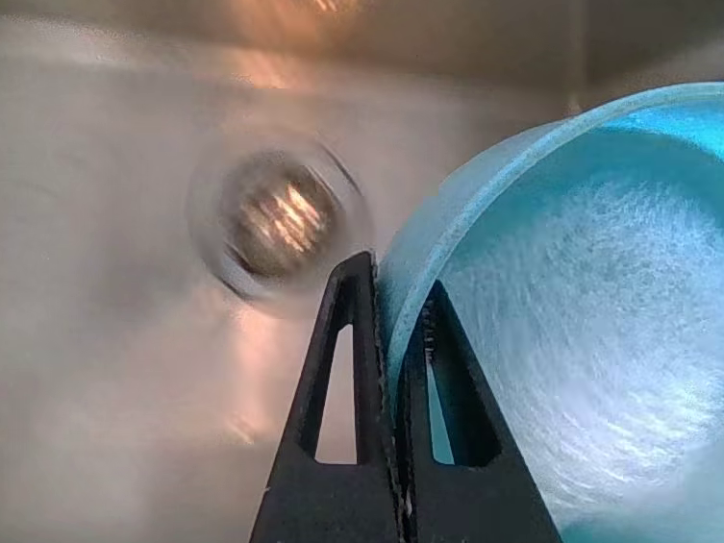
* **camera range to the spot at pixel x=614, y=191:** 15.5 centimetres
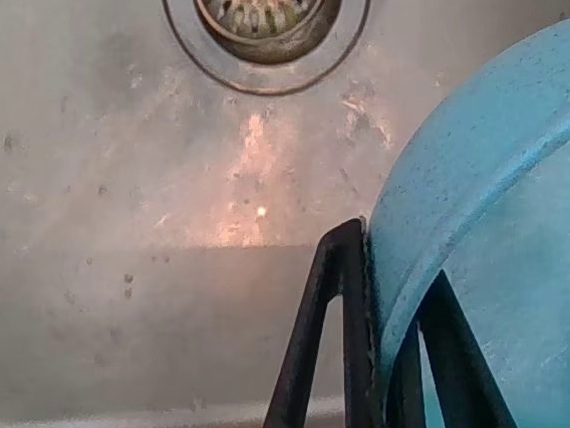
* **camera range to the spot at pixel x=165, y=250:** 40.0 centimetres
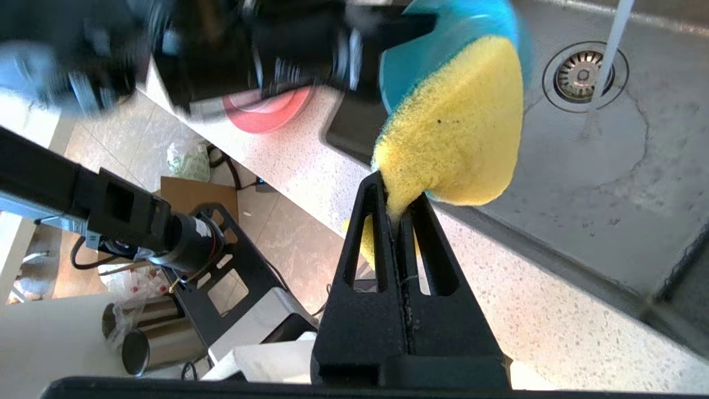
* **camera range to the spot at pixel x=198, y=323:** 58.1 centimetres
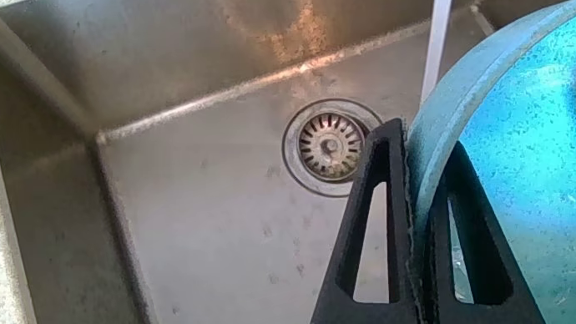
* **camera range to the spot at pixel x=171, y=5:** 50.1 centimetres
